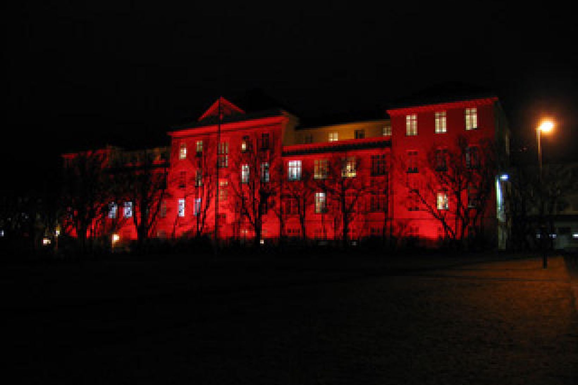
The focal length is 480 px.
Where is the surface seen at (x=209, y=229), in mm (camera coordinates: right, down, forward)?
(-9026, 4184, 53844)

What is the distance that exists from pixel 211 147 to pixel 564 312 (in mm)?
49472

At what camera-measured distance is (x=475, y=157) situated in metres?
42.8

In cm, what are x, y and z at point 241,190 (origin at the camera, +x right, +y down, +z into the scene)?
(-512, -23, 5181)

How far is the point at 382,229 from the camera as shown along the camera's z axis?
46.8 meters

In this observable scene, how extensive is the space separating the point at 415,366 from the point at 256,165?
153 feet

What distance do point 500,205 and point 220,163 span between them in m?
31.0

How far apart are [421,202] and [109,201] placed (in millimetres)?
30396

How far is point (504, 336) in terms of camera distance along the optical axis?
8109 mm

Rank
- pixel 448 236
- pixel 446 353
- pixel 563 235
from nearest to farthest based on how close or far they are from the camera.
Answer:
pixel 446 353
pixel 448 236
pixel 563 235

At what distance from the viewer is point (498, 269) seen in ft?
72.7

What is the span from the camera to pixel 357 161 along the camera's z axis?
4788 centimetres

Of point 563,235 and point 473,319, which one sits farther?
point 563,235

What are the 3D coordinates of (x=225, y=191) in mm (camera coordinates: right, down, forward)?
(-7369, -164, 55469)

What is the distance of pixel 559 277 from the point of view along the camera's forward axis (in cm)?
1836

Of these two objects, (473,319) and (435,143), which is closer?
(473,319)

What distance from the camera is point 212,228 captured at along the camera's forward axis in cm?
5378

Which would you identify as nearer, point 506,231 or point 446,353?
point 446,353

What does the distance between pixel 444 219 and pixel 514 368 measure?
125 feet

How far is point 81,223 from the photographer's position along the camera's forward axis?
39969 millimetres

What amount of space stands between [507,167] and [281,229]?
23.0 m

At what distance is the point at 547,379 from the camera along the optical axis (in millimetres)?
5691

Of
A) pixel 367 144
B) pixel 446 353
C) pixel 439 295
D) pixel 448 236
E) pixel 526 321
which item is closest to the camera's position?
pixel 446 353
